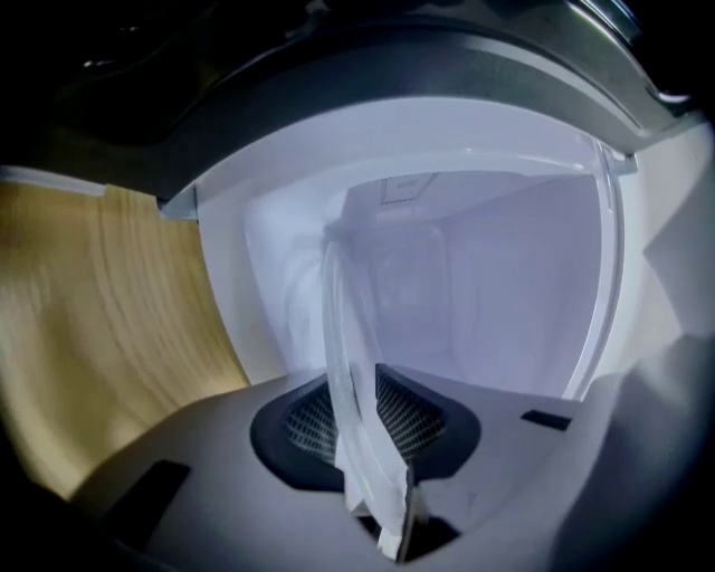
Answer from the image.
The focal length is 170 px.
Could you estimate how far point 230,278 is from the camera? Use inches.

2.4 inches

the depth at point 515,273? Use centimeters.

15.6 centimeters

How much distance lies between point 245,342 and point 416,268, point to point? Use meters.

0.286 meters

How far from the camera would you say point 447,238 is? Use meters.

0.277 meters

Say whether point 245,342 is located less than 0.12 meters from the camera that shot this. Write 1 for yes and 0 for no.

1

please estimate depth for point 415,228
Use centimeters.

28.8 centimeters

